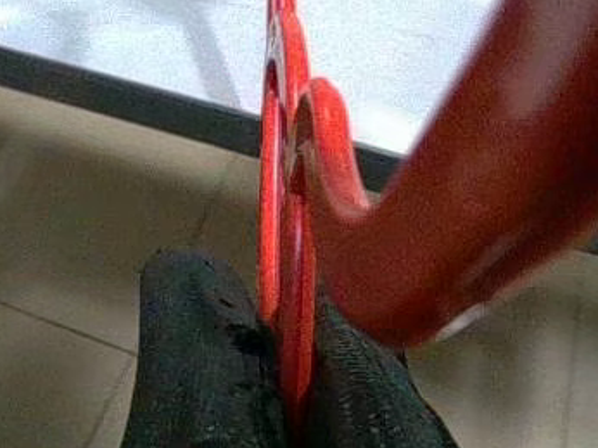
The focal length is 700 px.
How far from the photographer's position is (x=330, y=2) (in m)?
0.20

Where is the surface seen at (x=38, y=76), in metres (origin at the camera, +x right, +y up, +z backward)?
(-0.071, 0.040, -0.184)

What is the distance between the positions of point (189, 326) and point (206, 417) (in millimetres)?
12

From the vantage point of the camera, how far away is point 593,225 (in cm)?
5.2

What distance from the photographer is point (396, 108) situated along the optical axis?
183mm

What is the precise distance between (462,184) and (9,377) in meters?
0.90

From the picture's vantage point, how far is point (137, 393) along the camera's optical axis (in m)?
0.07

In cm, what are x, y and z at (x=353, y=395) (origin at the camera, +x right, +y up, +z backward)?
(0.5, -1.6, -6.5)

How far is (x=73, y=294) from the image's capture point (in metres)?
0.92

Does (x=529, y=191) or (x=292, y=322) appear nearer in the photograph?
(x=529, y=191)

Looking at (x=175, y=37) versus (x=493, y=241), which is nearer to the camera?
(x=493, y=241)

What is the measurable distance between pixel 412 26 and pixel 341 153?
0.14 metres

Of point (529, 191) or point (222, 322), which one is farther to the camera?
point (222, 322)

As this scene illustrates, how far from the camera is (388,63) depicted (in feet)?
0.63

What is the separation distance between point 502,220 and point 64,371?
88.7 cm

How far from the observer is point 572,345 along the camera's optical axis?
98.6 cm

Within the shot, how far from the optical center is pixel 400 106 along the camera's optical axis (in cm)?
18.3
